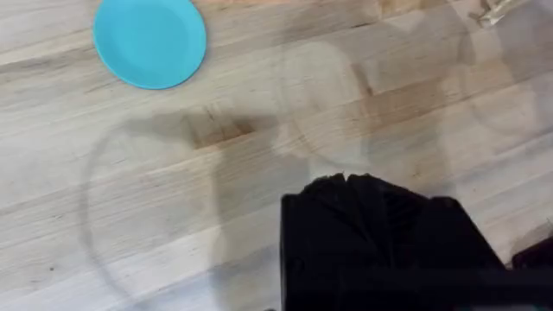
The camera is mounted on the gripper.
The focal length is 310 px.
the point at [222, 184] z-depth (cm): 36.9
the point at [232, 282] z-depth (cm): 37.4
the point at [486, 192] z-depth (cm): 45.7
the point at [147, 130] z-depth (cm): 34.8
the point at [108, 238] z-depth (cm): 34.1
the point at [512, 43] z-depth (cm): 46.2
